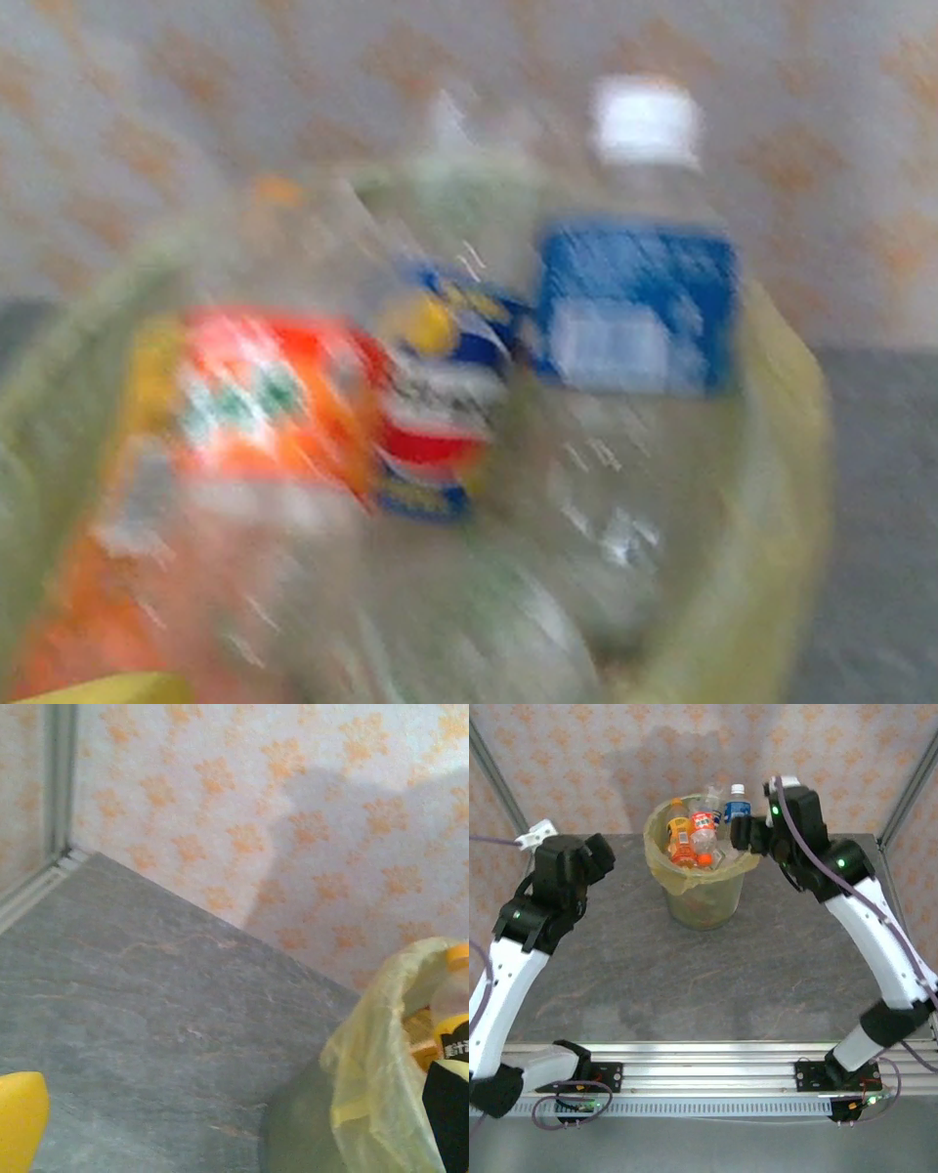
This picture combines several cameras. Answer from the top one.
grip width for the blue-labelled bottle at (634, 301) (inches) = 2.5
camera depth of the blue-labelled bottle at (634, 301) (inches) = 10.1
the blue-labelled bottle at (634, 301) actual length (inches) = 6.5
